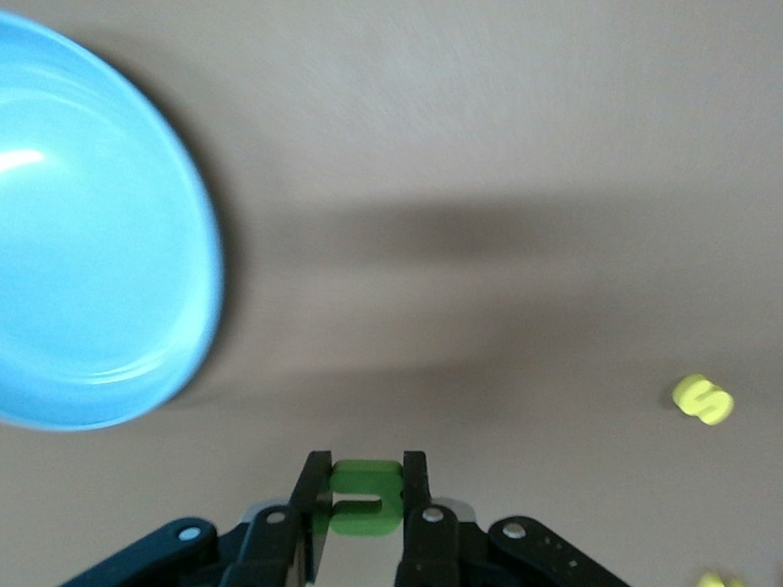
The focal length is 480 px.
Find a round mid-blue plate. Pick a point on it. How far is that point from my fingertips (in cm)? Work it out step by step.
Where the fingertips would meet: at (365, 478), depth ≈ 16.4 cm
Round mid-blue plate: at (113, 262), depth ≈ 24.1 cm
Forward = object depth − fingertip depth = 24.1 − 16.4 = 7.7 cm
Right of the fingertips ≈ -13.4 cm
Down from the fingertips ≈ -8.1 cm
Total distance = √(forward² + right² + down²) = √(7.7² + (-13.4)² + (-8.1)²) = 17.4 cm
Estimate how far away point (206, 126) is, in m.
0.223
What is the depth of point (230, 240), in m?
0.239
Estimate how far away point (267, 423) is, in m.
0.270
